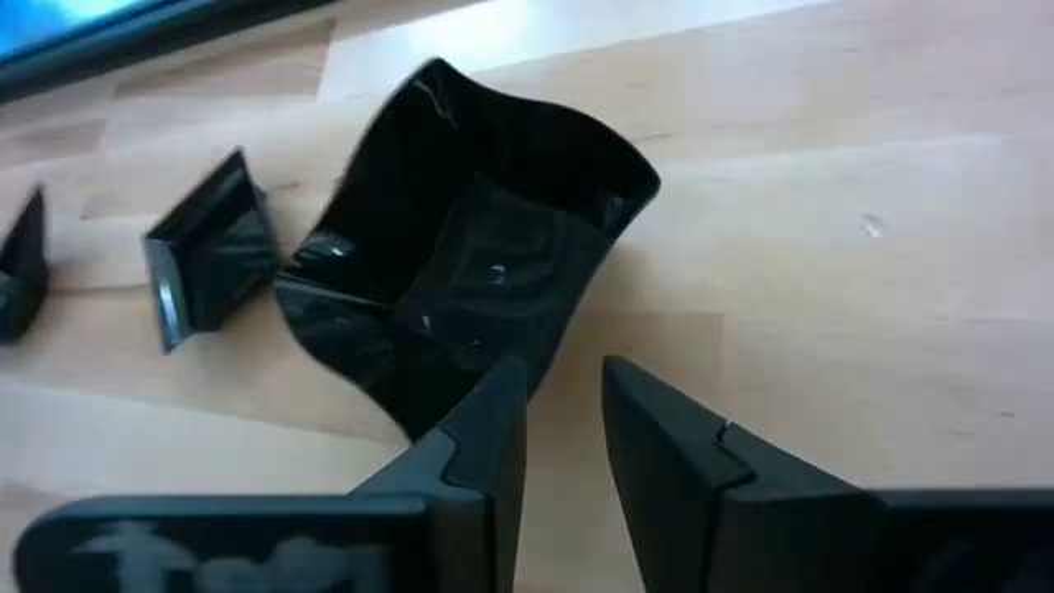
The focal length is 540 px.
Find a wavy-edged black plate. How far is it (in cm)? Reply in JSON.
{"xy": [496, 188], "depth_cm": 17.0}
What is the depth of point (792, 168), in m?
0.137
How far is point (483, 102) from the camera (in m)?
0.149
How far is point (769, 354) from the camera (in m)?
0.128
